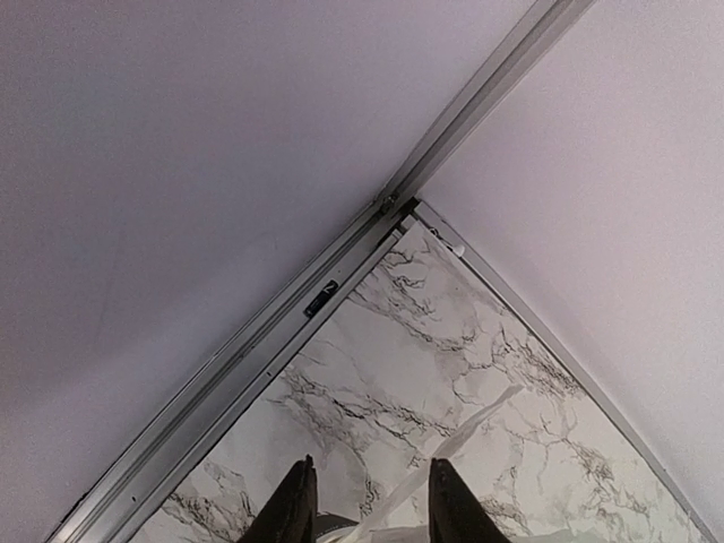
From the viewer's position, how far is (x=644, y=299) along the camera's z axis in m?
0.337

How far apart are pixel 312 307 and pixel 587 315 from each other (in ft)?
1.034

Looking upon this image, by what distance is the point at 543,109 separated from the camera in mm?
287

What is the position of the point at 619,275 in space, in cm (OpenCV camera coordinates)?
(26.2, -0.4, 34.2)

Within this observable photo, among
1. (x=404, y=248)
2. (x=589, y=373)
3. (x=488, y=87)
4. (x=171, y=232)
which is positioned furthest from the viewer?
(x=589, y=373)

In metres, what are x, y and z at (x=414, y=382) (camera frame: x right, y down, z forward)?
(0.042, 0.095, 0.342)

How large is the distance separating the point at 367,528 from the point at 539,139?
0.372 m

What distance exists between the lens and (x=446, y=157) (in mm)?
376

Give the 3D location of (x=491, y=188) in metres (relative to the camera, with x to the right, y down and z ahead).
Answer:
(0.127, -0.095, 0.377)

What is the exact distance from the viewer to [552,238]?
36.9 centimetres

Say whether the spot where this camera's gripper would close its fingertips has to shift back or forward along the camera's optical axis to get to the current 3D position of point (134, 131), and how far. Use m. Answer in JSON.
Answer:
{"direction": "back", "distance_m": 0.037}

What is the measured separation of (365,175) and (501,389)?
0.858 ft

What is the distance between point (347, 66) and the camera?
0.107 m

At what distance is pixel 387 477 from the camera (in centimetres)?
29.9

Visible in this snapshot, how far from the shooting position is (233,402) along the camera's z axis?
289 mm

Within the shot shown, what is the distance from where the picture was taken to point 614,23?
0.201m

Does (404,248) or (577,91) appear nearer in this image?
(577,91)

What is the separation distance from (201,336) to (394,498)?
21.0cm

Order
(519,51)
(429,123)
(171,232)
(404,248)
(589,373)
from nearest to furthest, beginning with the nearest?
(171,232) < (519,51) < (429,123) < (404,248) < (589,373)

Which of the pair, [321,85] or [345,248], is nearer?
[321,85]

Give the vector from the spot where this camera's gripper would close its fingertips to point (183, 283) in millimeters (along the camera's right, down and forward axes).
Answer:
(-74, -51, 45)

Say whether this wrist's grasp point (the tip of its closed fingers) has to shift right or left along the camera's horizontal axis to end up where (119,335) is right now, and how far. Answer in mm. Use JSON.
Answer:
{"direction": "left", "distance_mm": 90}

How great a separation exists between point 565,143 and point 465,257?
17.8cm

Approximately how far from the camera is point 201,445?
0.258 m

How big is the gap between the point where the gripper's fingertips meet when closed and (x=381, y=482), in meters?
0.236

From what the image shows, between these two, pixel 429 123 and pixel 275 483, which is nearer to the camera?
pixel 275 483

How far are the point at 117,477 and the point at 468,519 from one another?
0.324 m
